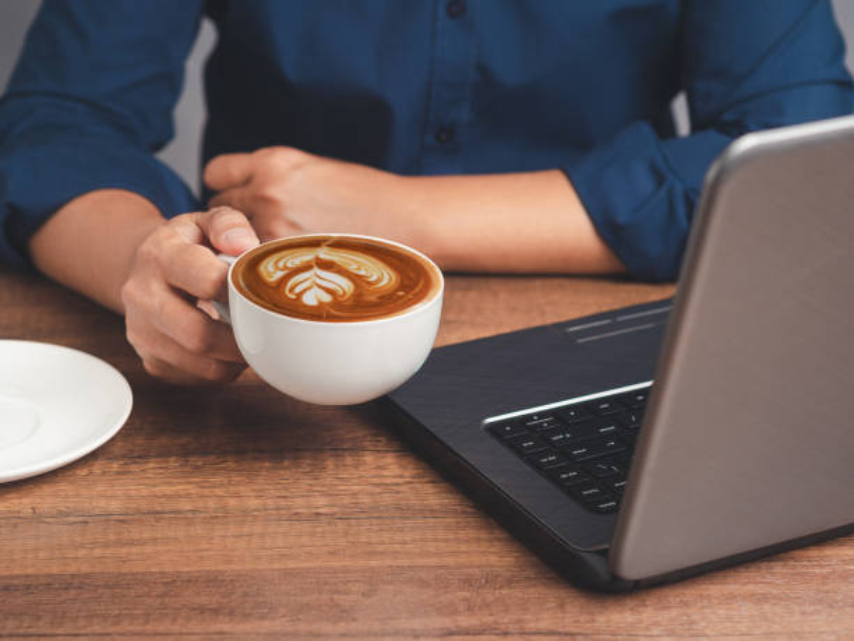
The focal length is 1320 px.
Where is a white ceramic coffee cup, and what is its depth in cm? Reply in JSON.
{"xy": [335, 342], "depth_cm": 59.8}
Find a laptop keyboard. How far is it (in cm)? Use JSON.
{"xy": [581, 446], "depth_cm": 63.7}
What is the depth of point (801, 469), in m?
0.56
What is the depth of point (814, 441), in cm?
55.2
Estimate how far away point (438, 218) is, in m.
0.87
